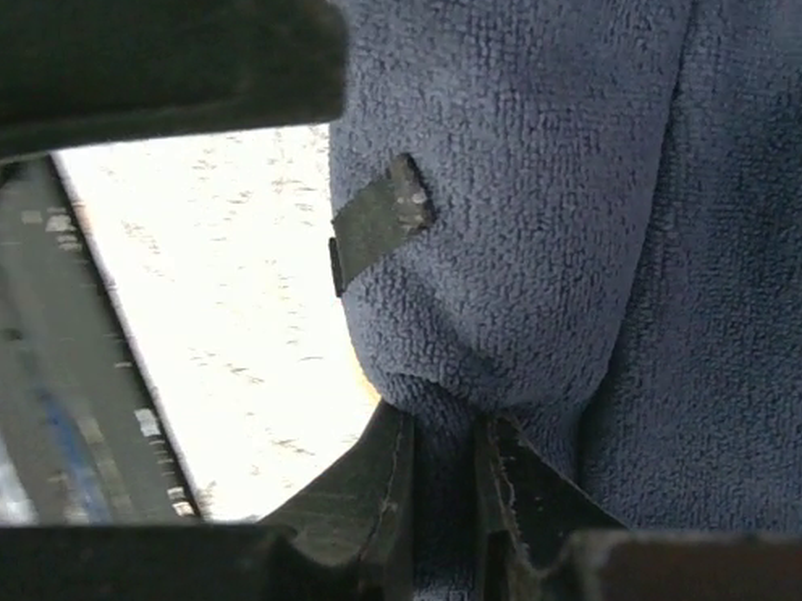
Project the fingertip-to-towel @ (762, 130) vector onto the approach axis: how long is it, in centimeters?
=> 1.9 centimetres
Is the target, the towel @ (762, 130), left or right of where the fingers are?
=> right
